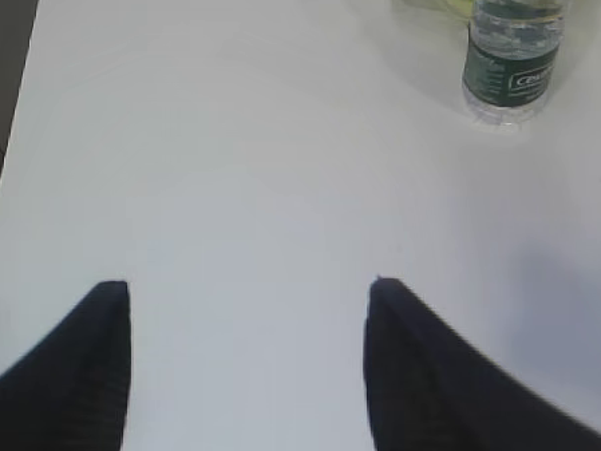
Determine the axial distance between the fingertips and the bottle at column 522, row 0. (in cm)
31.4
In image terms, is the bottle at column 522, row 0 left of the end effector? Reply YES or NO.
NO
